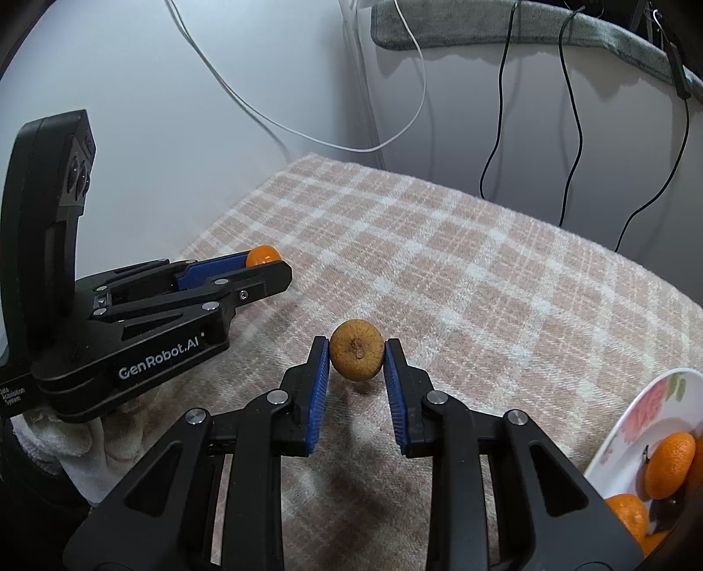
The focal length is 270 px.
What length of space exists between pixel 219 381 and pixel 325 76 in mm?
394

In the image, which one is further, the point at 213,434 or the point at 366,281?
the point at 366,281

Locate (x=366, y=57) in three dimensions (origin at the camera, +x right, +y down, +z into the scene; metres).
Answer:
(0.020, -0.345, 0.320)

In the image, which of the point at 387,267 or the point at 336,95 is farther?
the point at 336,95

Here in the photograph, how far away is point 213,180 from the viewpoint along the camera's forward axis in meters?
0.26

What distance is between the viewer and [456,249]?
0.18 meters

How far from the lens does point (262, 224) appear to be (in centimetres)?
25.0

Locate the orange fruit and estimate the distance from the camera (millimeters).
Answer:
(263, 256), 162 millimeters

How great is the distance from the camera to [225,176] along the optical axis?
0.895 ft

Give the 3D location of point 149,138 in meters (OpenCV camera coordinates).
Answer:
(-0.200, -0.137, 0.182)

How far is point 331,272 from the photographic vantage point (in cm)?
19.1

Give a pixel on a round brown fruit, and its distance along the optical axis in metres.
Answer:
(356, 355), 0.108 metres

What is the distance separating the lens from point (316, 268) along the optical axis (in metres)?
0.20

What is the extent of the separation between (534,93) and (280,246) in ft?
1.15

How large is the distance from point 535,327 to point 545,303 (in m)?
0.02

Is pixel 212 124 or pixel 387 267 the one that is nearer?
pixel 387 267

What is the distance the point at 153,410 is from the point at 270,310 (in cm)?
12.4

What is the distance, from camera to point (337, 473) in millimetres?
109

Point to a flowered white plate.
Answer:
[633,421]

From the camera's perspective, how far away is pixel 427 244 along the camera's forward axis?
18.8 centimetres
